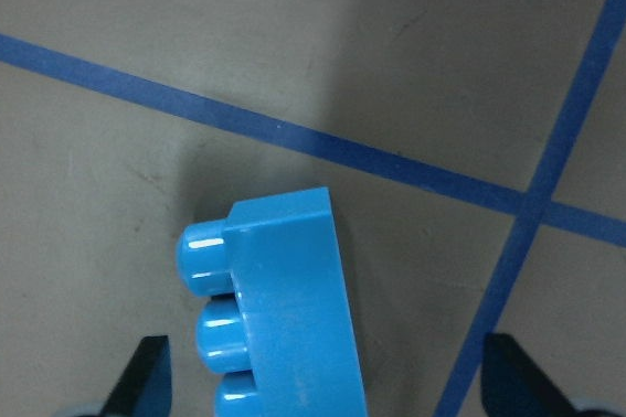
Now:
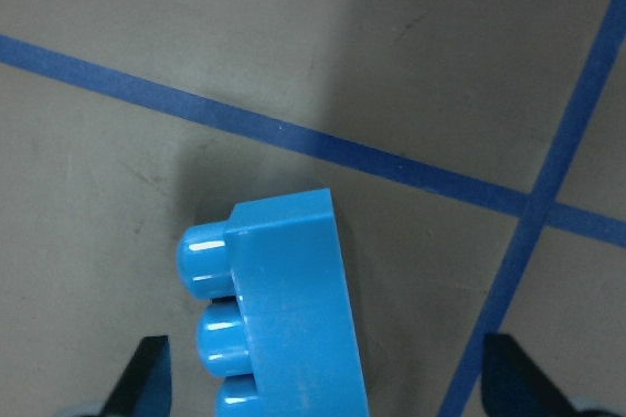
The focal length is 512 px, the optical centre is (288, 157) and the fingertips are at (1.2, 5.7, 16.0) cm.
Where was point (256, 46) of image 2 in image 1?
[255, 46]
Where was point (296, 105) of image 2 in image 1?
[294, 104]
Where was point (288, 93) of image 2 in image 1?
[287, 92]
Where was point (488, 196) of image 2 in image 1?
[485, 195]
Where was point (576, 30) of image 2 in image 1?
[572, 30]
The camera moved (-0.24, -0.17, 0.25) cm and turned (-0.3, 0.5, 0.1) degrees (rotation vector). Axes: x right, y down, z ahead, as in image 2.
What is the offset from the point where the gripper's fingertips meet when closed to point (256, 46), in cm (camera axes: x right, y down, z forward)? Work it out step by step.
In image 1: (255, 46)
Lens distortion: small
Corrected for the turn = (255, 46) rotated by (0.3, -0.5, -0.1) degrees = (250, 43)
Shift in x = 250 - 256 = -6 px, too small to triangulate
Estimated depth ~ 18.5 cm
Right of the camera = (x - centre x) * depth / focal length = (256 - 288) * 18.5 / 512 = -1.2 cm
Down from the camera = (y - centre y) * depth / focal length = (46 - 157) * 18.5 / 512 = -4.0 cm
Offset = (right, down, depth) - fingertips = (-1.2, -4.0, 18.5) - (1.2, 5.7, 16.0) = (-2.4, -9.7, 2.5) cm
Is that point where the fingertips would close? no
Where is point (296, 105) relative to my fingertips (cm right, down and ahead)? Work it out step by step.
In image 1: (294, 104)
Lens distortion: small
Corrected for the turn = (294, 104) rotated by (0.3, -0.5, -0.1) degrees = (289, 101)
Shift in x = 289 - 296 = -7 px, too small to triangulate
Estimated depth ~ 18.9 cm
Right of the camera = (x - centre x) * depth / focal length = (296 - 288) * 18.9 / 512 = 0.3 cm
Down from the camera = (y - centre y) * depth / focal length = (105 - 157) * 18.9 / 512 = -1.9 cm
Offset = (right, down, depth) - fingertips = (0.3, -1.9, 18.9) - (1.2, 5.7, 16.0) = (-0.9, -7.6, 2.9) cm
Is that point where the fingertips would close? no
